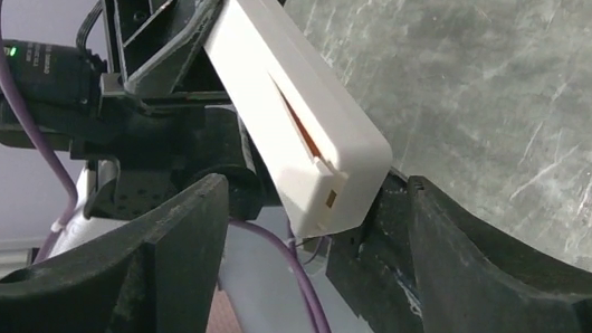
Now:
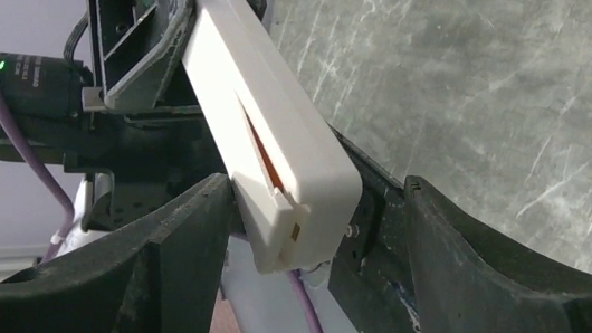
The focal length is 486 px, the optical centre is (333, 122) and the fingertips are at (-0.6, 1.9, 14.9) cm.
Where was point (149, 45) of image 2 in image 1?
[170, 32]
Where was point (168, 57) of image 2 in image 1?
[191, 43]
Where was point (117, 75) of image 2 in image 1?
[137, 61]
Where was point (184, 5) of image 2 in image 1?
out of view
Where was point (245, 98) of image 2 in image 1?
[279, 78]
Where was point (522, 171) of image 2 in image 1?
[515, 155]
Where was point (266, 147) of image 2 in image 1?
[303, 121]
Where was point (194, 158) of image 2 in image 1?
[196, 147]
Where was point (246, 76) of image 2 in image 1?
[279, 57]
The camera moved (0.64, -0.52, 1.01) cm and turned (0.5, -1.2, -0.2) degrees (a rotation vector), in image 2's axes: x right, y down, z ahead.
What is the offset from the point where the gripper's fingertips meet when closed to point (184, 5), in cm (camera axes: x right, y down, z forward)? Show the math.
In image 1: out of view, so can't triangulate
Depth: about 16.7 cm
Right of the camera = (x - centre x) * depth / focal length = (184 - 333) * 16.7 / 486 = -5.1 cm
Down from the camera = (y - centre y) * depth / focal length = (5 - 122) * 16.7 / 486 = -4.0 cm
From the fingertips = (right, down, depth) - fingertips = (-5.1, -4.0, 16.7) - (-0.6, 1.9, 14.9) = (-4.5, -5.9, 1.8) cm
Would closing now pinch that exact spot? no
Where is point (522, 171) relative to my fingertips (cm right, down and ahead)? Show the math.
In image 1: (515, 155)
Lens distortion: small
With the camera's turn undone = (515, 155) rotated by (-0.5, 1.2, 0.2) degrees = (527, 160)
Disparity in y = 160 - 171 = -11 px
Pixels from centre = 160 - 122 = 38 px
Depth = (focal length * move down - pixels from centre * move ahead) / disparity = (486 * (-0.52) - 38 * 1.01) / (-11) = (-252.72 - 38.38) / (-11) = -291.1 / (-11) = 26.5 cm
Right of the camera = (x - centre x) * depth / focal length = (522 - 333) * 26.5 / 486 = 10.3 cm
Down from the camera = (y - centre y) * depth / focal length = (171 - 122) * 26.5 / 486 = 2.7 cm
From the fingertips = (right, down, depth) - fingertips = (10.3, 2.7, 26.5) - (-0.6, 1.9, 14.9) = (10.9, 0.8, 11.6) cm
Would closing now pinch that exact spot? no
